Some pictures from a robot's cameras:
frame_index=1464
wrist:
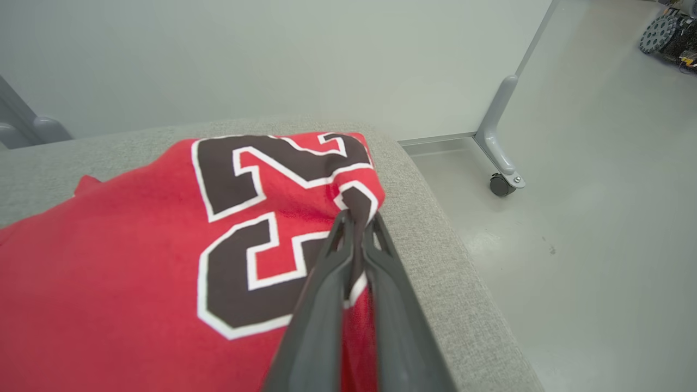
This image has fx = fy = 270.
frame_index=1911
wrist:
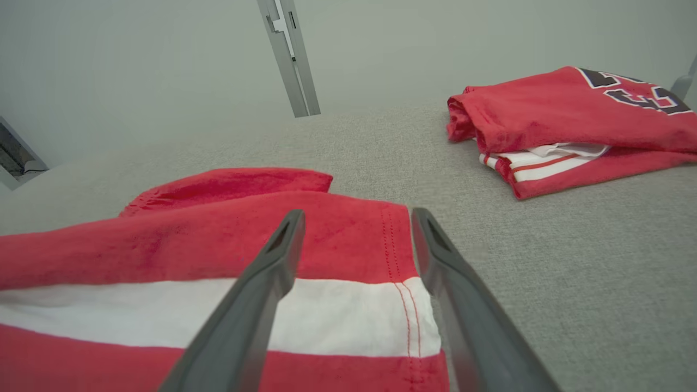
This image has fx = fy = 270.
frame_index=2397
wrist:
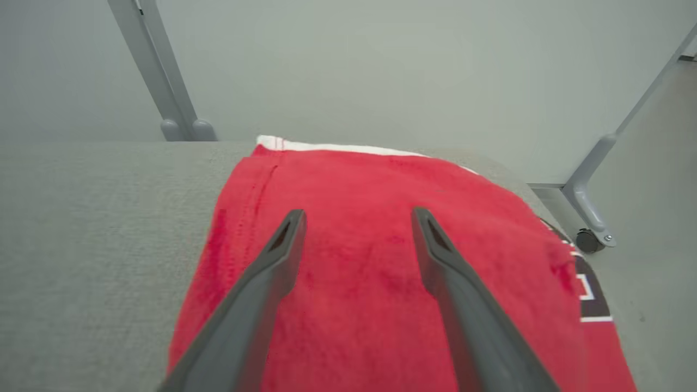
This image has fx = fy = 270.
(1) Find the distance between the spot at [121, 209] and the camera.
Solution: around 22.0 centimetres
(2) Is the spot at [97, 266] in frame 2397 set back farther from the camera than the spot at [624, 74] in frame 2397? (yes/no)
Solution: no
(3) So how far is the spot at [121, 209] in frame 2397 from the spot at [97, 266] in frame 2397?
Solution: around 5.7 centimetres
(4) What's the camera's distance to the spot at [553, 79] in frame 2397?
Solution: around 54.0 centimetres
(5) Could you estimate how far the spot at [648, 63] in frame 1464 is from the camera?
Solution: around 137.1 centimetres
